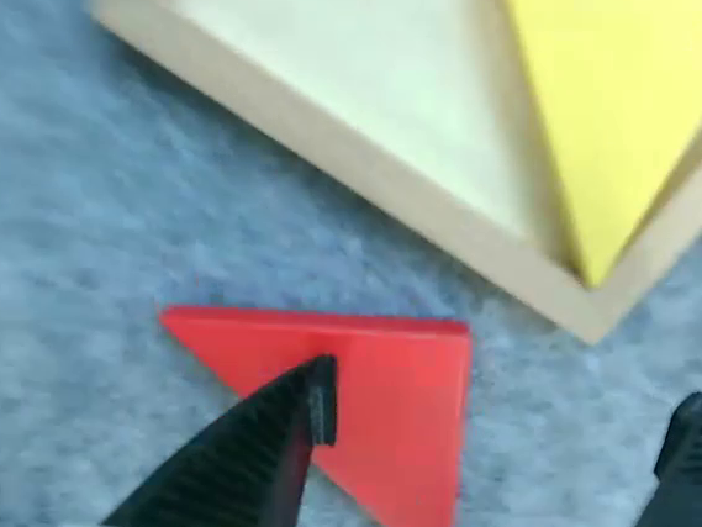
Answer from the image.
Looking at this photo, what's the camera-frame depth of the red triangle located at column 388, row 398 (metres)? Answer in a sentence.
Seen from the camera, the red triangle located at column 388, row 398 lies at a depth of 0.123 metres.
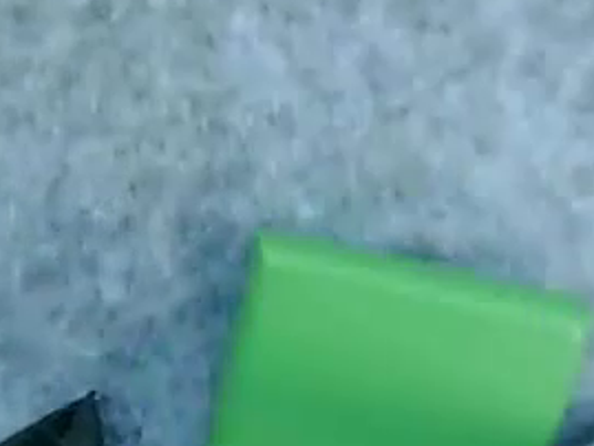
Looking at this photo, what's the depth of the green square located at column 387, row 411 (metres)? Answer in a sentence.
Seen from the camera, the green square located at column 387, row 411 lies at a depth of 0.107 metres.
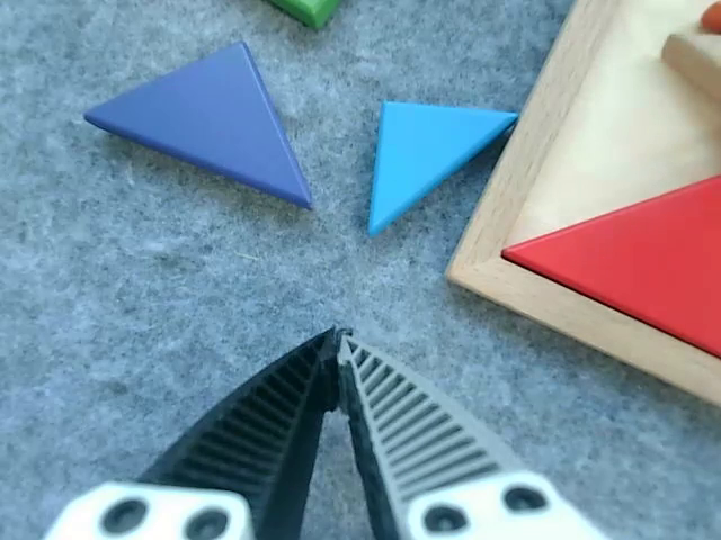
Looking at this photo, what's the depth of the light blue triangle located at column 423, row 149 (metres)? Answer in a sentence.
Seen from the camera, the light blue triangle located at column 423, row 149 lies at a depth of 0.126 metres.
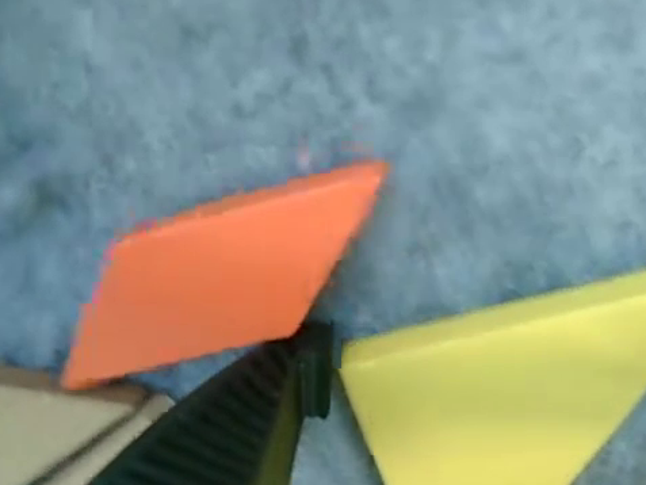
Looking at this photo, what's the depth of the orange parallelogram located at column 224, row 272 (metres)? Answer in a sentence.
Seen from the camera, the orange parallelogram located at column 224, row 272 lies at a depth of 0.105 metres.
